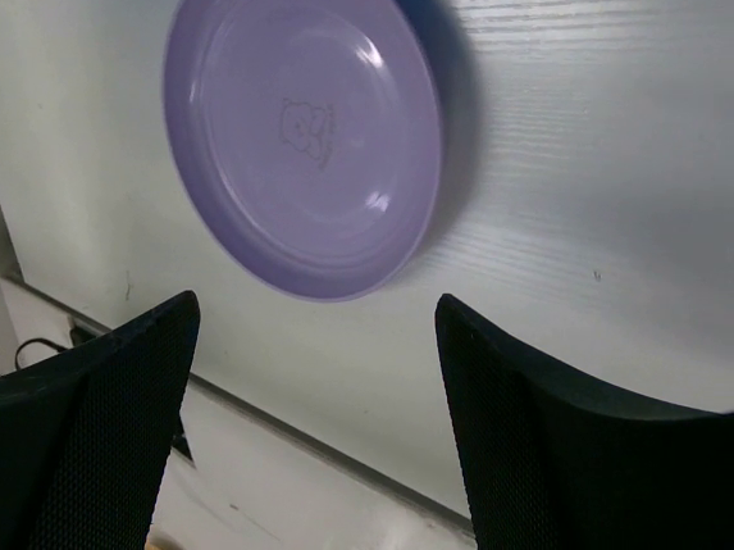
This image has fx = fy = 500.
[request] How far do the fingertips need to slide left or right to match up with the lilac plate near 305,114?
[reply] Probably 0.013 m to the left.
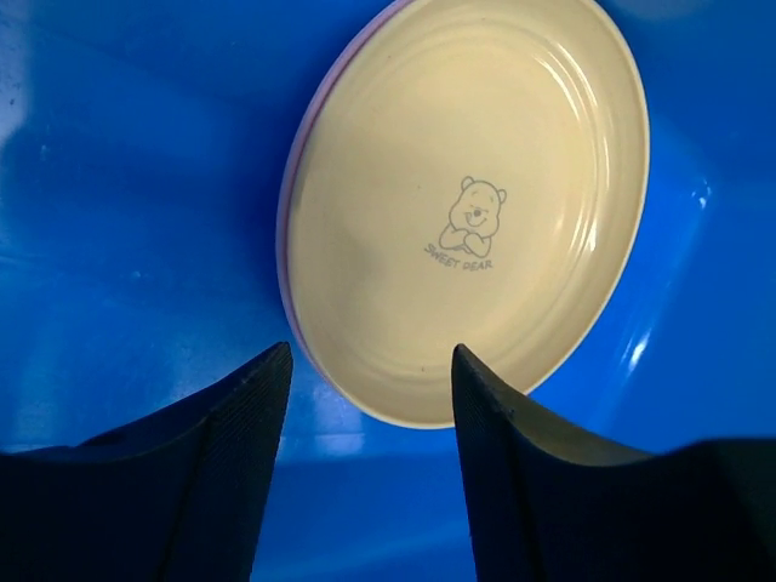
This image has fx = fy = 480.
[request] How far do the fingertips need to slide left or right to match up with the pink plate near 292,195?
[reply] Probably 0.026 m to the left.
